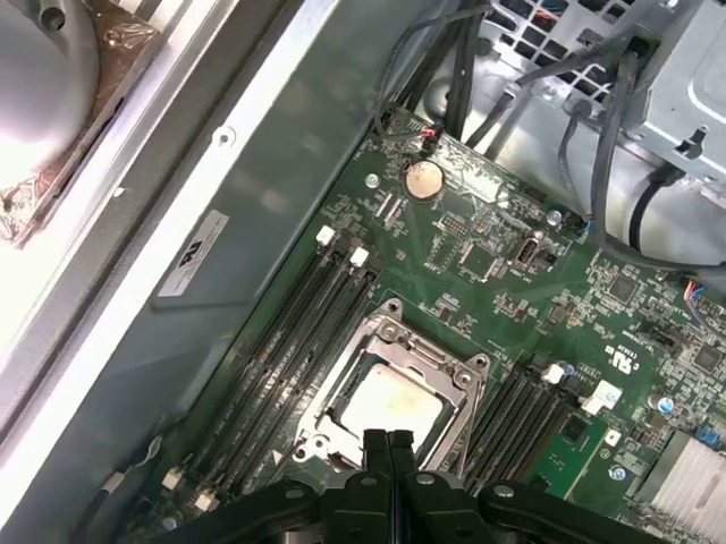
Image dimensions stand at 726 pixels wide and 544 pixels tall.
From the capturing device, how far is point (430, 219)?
24.5cm

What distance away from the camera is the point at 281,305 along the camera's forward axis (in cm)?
24.1

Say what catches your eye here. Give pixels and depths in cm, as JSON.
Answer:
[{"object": "cpu cover", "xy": [463, 383], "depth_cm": 23.5}]

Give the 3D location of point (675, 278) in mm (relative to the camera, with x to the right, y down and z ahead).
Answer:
(171, 1, 241)

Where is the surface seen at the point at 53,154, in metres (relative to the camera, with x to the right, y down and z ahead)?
(-0.180, -0.072, 0.261)

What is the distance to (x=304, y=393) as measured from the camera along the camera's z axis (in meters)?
0.242

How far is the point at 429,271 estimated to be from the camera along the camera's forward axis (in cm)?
24.4

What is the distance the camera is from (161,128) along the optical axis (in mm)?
97

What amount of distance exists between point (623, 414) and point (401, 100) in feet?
0.699

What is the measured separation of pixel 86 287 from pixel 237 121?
0.158ft

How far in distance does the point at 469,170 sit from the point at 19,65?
233mm

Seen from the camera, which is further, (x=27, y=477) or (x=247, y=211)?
(x=247, y=211)

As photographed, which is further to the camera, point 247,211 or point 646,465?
point 646,465

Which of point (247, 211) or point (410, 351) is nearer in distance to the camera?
point (247, 211)

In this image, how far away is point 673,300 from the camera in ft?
0.792

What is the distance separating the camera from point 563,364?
0.779ft

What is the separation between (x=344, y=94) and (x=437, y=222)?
0.093 metres

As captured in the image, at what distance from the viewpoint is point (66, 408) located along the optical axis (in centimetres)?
9.7
